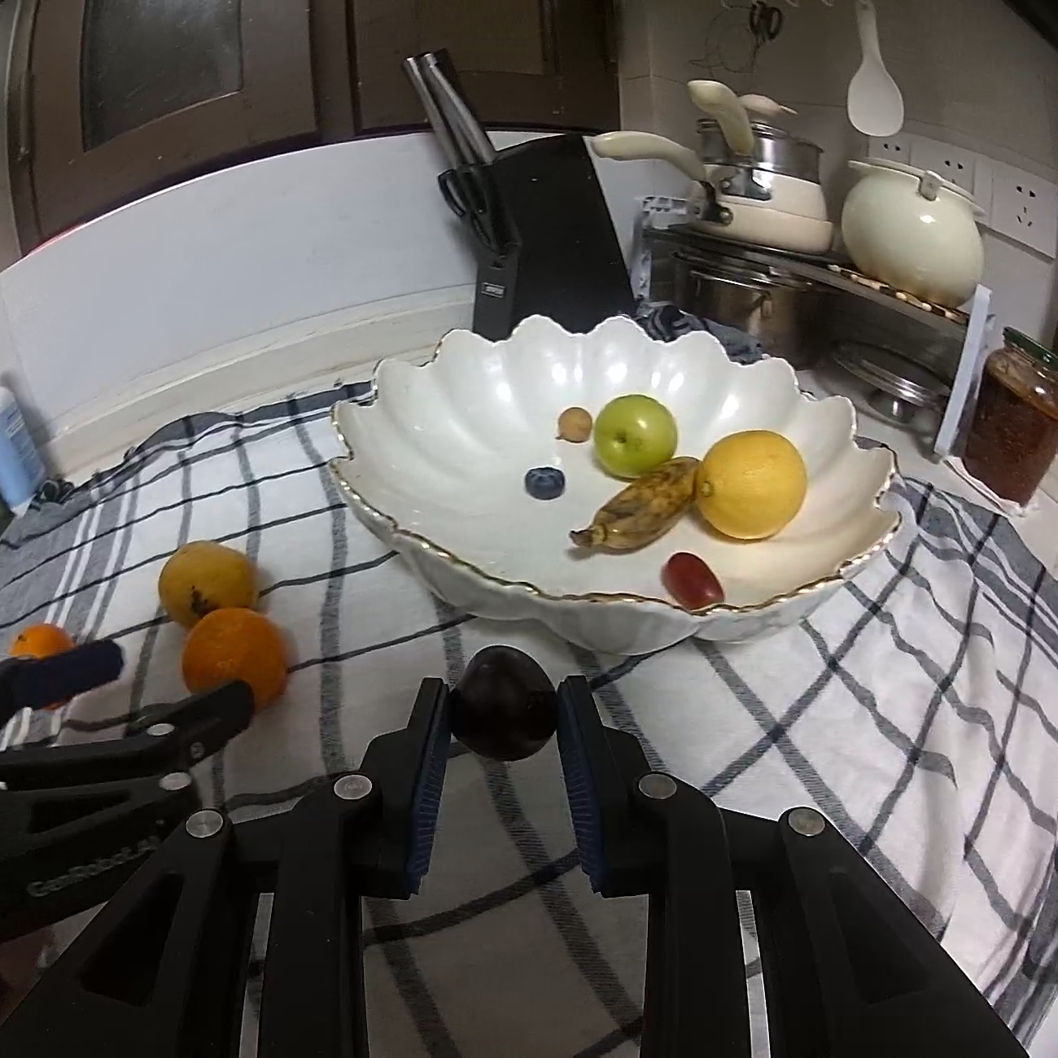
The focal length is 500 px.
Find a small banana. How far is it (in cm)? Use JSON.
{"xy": [650, 504], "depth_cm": 22.2}
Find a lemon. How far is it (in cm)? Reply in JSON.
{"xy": [749, 487], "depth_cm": 20.8}
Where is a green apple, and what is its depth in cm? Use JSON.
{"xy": [632, 427], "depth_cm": 25.6}
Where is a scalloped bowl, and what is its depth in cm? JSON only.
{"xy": [434, 465], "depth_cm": 28.5}
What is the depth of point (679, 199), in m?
0.467
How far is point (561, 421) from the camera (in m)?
0.317
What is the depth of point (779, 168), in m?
0.333
